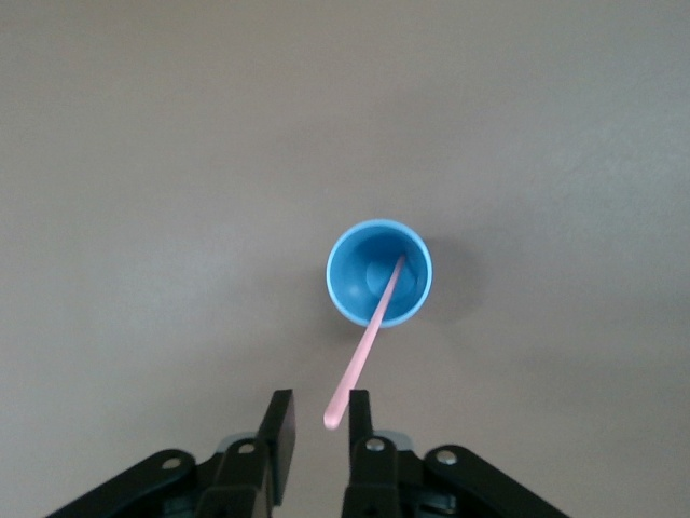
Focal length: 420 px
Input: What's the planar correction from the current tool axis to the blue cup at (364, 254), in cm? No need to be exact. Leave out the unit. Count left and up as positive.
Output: (-3, 4)
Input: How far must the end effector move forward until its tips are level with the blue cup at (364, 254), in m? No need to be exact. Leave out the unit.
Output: 0.21
